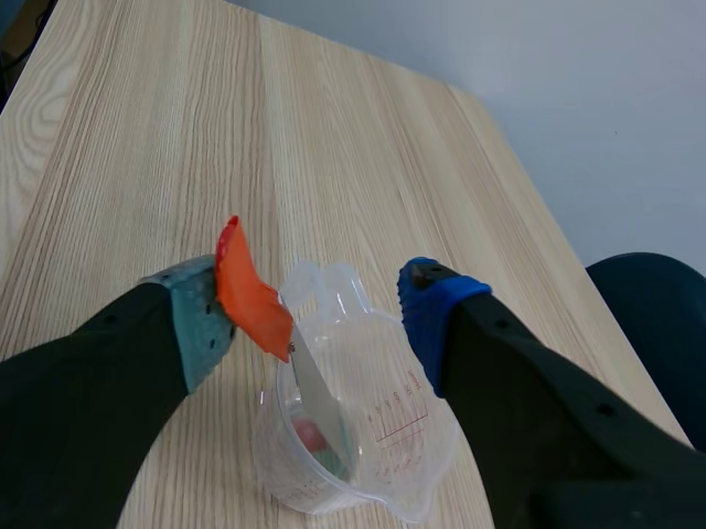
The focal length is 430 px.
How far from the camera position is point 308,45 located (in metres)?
0.584

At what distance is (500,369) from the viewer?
94mm

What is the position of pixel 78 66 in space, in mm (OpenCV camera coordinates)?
(-242, -169, 368)

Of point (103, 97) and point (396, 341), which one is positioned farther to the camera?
point (103, 97)

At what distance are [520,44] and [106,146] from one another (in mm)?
613

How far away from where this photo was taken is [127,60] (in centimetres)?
40.1

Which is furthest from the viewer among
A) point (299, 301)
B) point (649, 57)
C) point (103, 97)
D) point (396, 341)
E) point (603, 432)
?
point (649, 57)

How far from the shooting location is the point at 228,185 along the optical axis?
0.358m

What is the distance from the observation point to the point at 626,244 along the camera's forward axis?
775 mm

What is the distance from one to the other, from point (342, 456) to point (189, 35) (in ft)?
1.511

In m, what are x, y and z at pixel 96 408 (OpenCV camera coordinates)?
(-0.051, 0.028, 0.082)

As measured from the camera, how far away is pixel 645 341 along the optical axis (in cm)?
48.5

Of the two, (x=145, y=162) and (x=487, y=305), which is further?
(x=145, y=162)

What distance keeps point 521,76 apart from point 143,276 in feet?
2.139

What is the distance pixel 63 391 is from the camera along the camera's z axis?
2.90 inches

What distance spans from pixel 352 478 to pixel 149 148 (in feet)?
0.952

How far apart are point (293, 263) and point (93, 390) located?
0.257m

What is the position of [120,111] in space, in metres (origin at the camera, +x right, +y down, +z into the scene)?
(-0.199, -0.125, 0.356)

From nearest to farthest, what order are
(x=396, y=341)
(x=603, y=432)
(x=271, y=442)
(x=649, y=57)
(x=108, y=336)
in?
1. (x=603, y=432)
2. (x=108, y=336)
3. (x=271, y=442)
4. (x=396, y=341)
5. (x=649, y=57)

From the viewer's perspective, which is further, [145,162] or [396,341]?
[145,162]

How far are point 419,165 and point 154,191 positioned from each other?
0.302 m

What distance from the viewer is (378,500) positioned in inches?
6.60

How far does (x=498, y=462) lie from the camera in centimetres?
9.6
